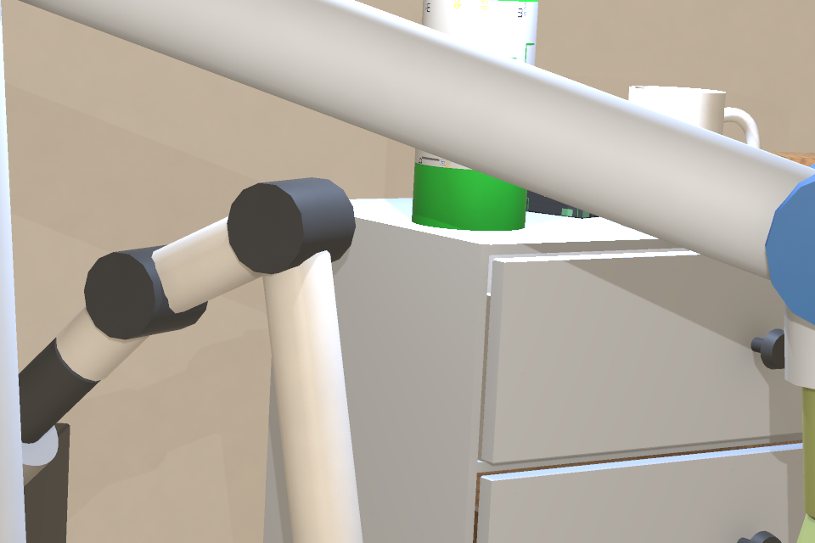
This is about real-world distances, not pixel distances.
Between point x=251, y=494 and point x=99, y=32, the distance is ninety-one centimetres.
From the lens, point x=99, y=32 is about four hundred forty-four centimetres away.
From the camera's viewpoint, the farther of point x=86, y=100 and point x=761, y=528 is point x=86, y=100.
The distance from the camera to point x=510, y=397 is one hundred fifty-three centimetres.
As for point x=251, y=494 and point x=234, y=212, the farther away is point x=251, y=494.
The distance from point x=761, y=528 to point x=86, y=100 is two hundred ninety-four centimetres.
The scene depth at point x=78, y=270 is four hundred forty-nine centimetres.
